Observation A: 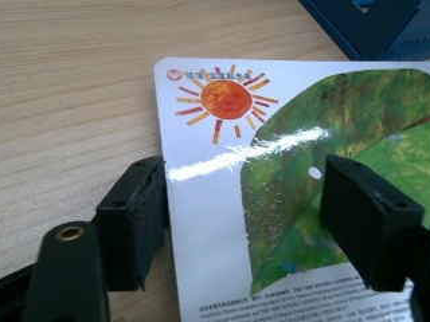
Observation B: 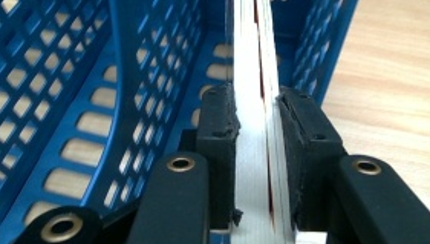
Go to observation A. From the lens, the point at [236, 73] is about 0.13m away.
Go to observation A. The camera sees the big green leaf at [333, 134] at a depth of 0.12m.
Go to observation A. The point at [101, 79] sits 0.13m from the camera.
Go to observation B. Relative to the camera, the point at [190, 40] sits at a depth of 0.25m.
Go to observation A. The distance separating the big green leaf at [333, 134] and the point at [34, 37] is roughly 0.15m.
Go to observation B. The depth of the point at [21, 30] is 0.19m.
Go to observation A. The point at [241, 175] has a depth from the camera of 0.10m.
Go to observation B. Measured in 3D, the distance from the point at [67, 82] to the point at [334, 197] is 0.22m.
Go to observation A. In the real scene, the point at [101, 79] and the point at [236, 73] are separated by 0.06m, point to point.
